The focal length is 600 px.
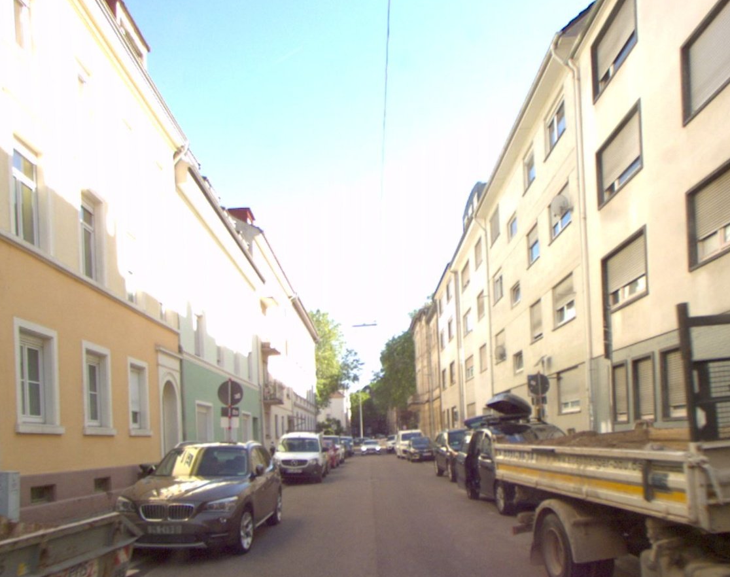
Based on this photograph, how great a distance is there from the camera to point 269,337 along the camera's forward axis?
110 feet

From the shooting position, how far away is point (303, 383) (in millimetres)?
51656

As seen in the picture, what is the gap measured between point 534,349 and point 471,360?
553 inches

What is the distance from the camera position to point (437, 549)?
7.83 m

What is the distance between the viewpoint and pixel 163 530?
22.2 feet

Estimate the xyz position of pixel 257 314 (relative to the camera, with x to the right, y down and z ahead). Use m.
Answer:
(-5.75, 1.53, 32.30)

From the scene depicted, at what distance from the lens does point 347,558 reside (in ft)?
24.3

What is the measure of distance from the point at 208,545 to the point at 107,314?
26.8 feet

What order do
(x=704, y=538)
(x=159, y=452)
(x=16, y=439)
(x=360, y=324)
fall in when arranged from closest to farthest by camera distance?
(x=704, y=538)
(x=16, y=439)
(x=159, y=452)
(x=360, y=324)

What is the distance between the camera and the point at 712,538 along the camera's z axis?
3.17 meters

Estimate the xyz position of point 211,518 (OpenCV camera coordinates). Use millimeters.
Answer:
(-1963, 2869, 7101)

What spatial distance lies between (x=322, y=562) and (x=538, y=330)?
16608mm

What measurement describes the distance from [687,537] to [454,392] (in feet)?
125

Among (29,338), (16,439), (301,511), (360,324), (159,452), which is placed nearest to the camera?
(16,439)

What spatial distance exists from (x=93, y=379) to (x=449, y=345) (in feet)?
106

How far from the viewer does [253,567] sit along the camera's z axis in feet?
23.7

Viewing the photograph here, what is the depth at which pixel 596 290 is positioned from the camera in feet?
53.0

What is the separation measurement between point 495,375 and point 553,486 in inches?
961

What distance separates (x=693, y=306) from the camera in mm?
11363

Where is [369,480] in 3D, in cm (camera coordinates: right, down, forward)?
(14, 687, 2063)

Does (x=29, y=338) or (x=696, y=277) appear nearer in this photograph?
(x=29, y=338)

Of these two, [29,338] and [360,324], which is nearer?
[29,338]

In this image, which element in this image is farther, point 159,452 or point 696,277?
point 159,452
